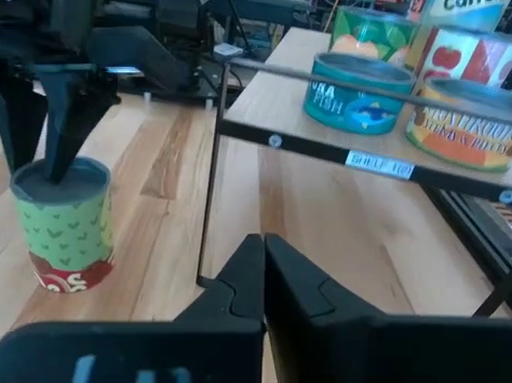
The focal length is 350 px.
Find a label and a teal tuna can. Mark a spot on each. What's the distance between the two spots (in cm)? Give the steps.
Label: at (364, 161), depth ≈ 19.8 cm
Teal tuna can: at (352, 111), depth ≈ 21.0 cm
Offset across the image ≈ 3.1 cm
Depth offset = 21.0 - 19.8 = 1.2 cm
Distance = sqrt(offset across the image^2 + depth offset^2) = sqrt(3.1^2 + 1.2^2) = 3.3 cm
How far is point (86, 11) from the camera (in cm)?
23.2
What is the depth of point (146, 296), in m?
0.274
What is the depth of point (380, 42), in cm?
25.5
